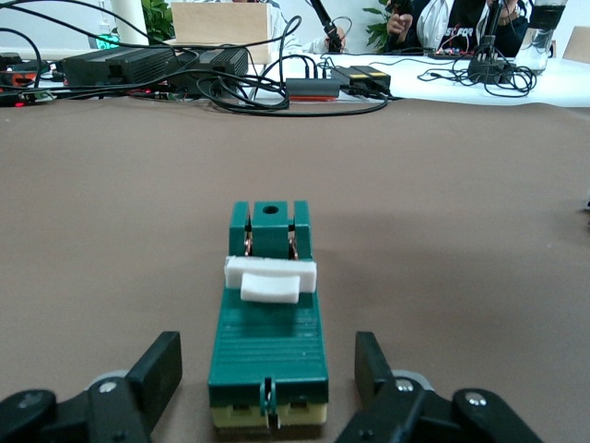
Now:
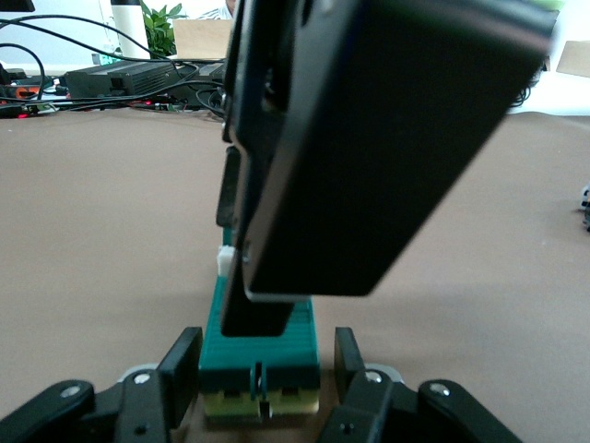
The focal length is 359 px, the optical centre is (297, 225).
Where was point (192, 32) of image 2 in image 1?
[191, 16]
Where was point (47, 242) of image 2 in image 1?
[50, 241]
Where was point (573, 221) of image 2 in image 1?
[579, 222]
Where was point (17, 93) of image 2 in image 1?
[13, 80]
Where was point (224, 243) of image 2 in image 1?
[231, 252]
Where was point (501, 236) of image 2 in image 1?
[506, 238]
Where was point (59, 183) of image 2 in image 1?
[60, 178]
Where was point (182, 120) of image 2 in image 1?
[182, 110]
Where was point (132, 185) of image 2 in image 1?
[134, 180]
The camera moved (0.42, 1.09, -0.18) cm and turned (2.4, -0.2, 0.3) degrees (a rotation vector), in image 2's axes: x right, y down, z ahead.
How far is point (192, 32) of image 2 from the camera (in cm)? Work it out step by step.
Match in image 1: (191, 16)
Lens distortion: small
Corrected for the turn = (191, 16) rotated by (-2.4, 0.2, -0.3) degrees = (194, 36)
Parallax in y = 36 − 32 = 4 px, too small to triangulate
Depth ≈ 98.2 cm
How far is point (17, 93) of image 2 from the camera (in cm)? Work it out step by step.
Match in image 1: (13, 80)
Lens distortion: small
Corrected for the turn = (13, 80) rotated by (-2.4, 0.2, -0.3) degrees = (19, 99)
Parallax in y = 99 − 93 = 6 px, too small to triangulate
Depth ≈ 64.5 cm
